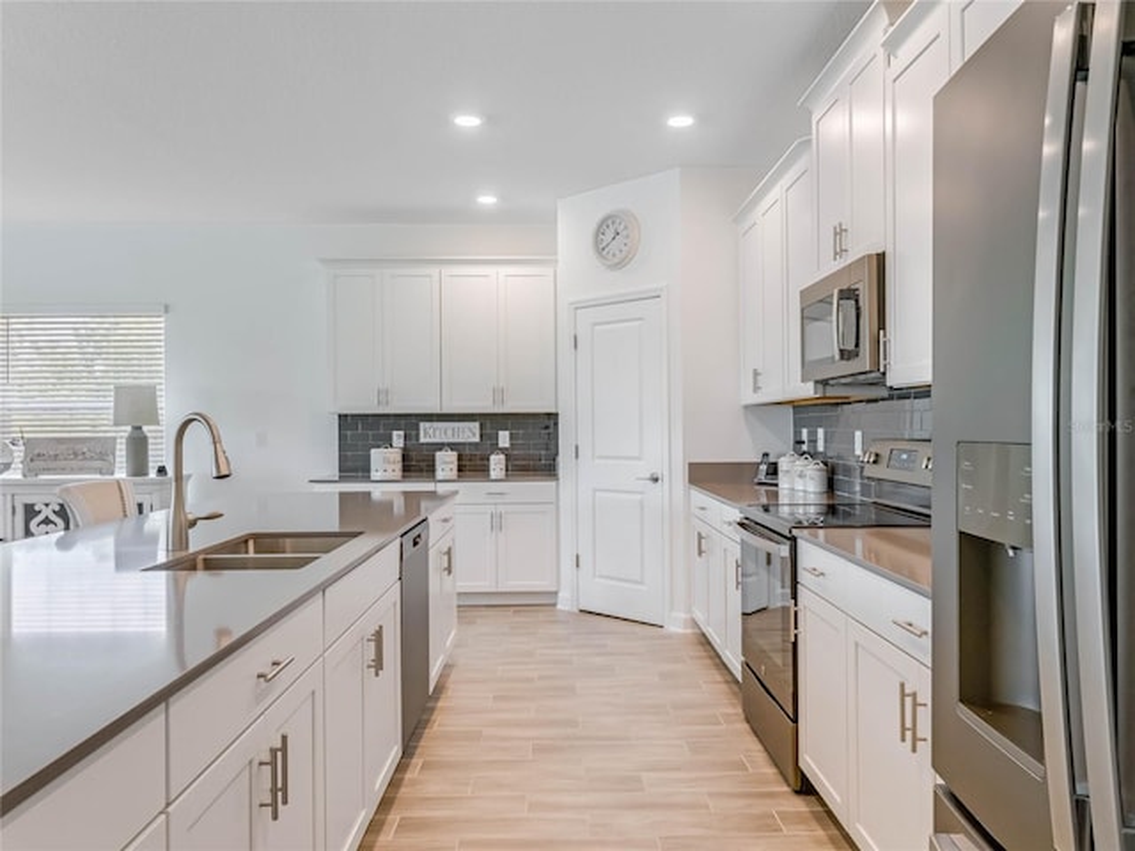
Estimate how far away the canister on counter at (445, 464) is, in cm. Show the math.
Edge pixels: (446, 446), (446, 481)
Physical size ≈ 25.4 cm
Size in pixels = 481 - 446 = 35 px
Focal length ≈ 710 px
Distance from the camera = focal length · physical size / size in pixels = 710 · 25.4 / 35 = 515.3 cm
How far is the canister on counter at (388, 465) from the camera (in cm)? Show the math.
Edge pixels: (386, 446), (386, 481)
Physical size ≈ 25.6 cm
Size in pixels = 481 - 446 = 35 px
Distance from the camera = focal length · physical size / size in pixels = 710 · 25.6 / 35 = 519.3 cm
